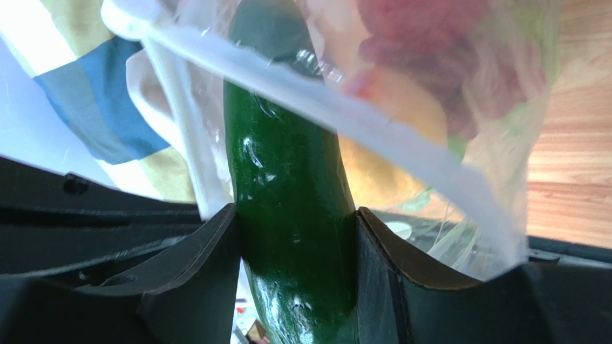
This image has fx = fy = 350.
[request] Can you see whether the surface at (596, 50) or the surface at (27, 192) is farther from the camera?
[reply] the surface at (596, 50)
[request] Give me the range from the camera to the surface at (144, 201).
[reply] 15.4 cm
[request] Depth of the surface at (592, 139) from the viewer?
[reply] 27.3 cm
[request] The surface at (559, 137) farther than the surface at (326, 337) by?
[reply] 16.1 cm
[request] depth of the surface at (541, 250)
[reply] 36.4 cm
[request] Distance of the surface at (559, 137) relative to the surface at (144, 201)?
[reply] 31.1 cm
